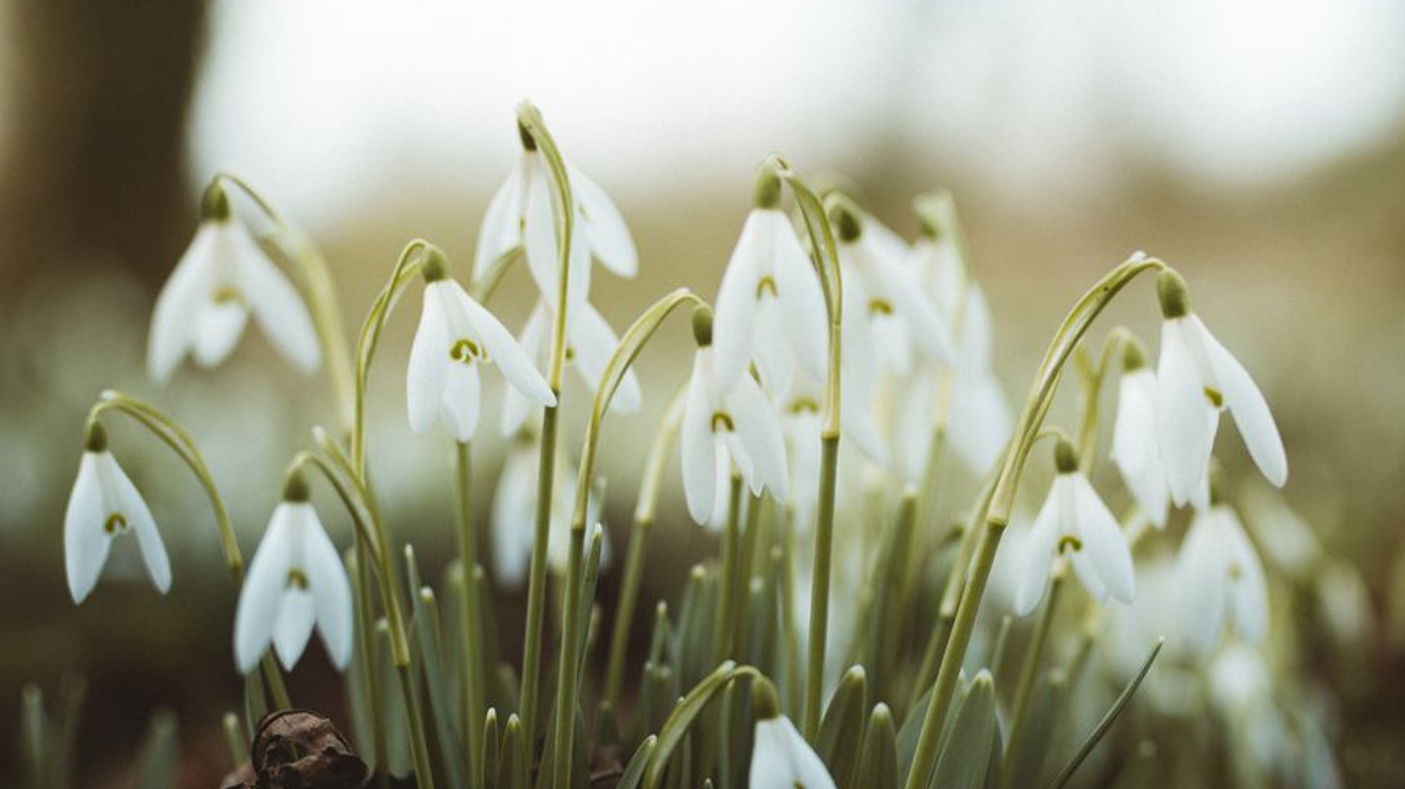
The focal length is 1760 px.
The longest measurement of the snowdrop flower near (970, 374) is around 38 mm.
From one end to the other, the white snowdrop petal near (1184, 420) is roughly 22 mm.
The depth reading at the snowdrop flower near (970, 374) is 259 mm.
